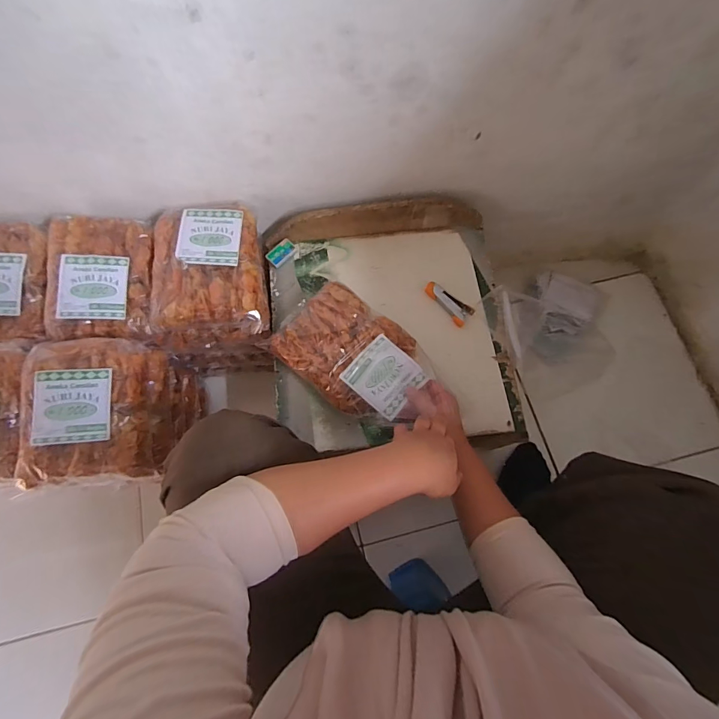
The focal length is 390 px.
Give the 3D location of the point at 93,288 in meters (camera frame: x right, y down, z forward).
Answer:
(-0.403, -0.108, 0.594)

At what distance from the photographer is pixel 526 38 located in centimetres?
45.6

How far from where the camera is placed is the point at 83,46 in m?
0.42

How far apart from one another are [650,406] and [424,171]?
23.73 inches

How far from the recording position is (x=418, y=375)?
0.59 metres

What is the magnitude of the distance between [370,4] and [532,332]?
2.018ft

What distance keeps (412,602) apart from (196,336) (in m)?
0.52

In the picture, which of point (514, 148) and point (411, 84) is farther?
point (514, 148)

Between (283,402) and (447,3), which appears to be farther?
(283,402)

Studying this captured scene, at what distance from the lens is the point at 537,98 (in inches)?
21.08

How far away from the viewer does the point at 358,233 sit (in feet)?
2.25

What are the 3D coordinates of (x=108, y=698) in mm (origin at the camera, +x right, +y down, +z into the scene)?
(-125, 169, 195)

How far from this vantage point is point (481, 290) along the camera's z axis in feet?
2.27

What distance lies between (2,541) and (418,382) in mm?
930

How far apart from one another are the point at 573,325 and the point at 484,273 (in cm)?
25.7

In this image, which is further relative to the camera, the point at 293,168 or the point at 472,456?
the point at 293,168

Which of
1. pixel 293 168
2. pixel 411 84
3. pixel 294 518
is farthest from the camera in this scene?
pixel 293 168

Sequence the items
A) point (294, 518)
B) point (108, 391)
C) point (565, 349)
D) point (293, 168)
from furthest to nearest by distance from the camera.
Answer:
point (565, 349), point (293, 168), point (108, 391), point (294, 518)

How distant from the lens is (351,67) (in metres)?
0.47

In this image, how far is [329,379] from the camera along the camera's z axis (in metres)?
0.60

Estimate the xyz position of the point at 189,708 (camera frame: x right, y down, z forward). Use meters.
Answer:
(-0.089, 0.183, 0.205)

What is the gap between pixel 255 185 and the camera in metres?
0.62

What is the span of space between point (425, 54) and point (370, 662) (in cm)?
59.1
